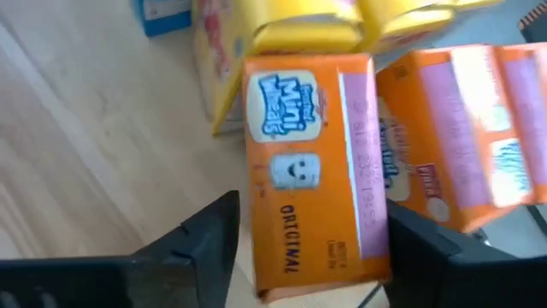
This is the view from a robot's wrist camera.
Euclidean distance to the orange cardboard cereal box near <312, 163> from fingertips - 3.6 centimetres
